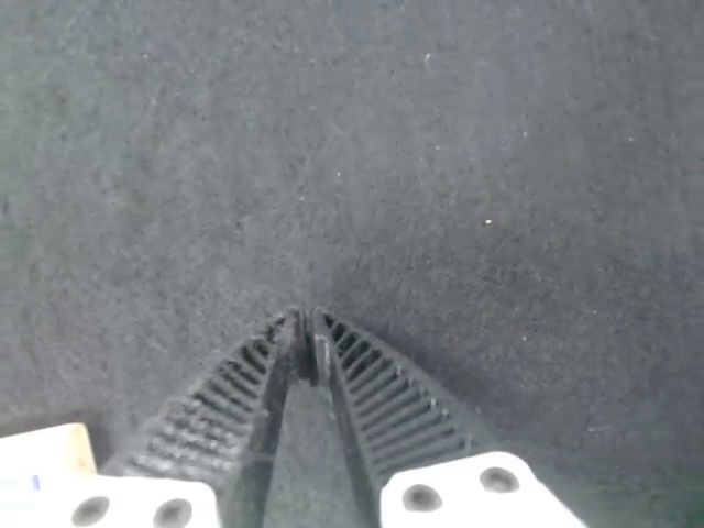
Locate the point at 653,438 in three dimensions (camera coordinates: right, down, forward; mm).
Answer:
(80, 47, 130)

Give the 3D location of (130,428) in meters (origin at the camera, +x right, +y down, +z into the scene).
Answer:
(-0.059, 0.048, 0.139)

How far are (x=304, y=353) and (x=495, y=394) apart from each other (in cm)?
5.2

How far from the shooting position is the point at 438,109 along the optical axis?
0.134 m

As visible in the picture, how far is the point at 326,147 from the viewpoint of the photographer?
13.5 centimetres

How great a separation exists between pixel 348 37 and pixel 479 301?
0.079m

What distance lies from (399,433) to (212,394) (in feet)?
0.118

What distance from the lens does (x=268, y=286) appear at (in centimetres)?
13.6

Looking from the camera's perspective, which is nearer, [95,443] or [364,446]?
[364,446]

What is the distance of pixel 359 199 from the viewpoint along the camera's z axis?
0.135m

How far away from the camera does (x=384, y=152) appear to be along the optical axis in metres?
0.135

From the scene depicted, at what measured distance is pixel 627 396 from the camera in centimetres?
13.1

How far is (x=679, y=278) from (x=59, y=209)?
167 mm

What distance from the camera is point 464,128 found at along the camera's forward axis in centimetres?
13.4

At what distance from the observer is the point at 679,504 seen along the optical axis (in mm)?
130

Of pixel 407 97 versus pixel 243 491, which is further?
pixel 407 97

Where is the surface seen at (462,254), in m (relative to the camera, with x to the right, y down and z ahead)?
(0.031, -0.001, 0.133)

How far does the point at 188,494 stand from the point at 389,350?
49 mm

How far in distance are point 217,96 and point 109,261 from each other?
2.14 inches

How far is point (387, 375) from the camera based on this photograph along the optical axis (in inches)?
3.99

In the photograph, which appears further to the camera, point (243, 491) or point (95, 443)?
point (95, 443)
